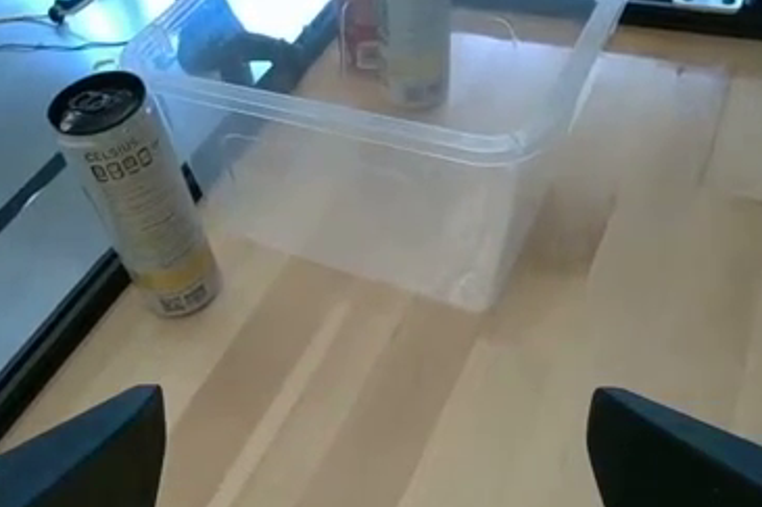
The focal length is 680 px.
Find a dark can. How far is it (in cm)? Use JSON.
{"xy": [134, 192], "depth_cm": 37.4}
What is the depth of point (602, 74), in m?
0.55
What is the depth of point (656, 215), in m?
0.45
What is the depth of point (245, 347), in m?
0.44
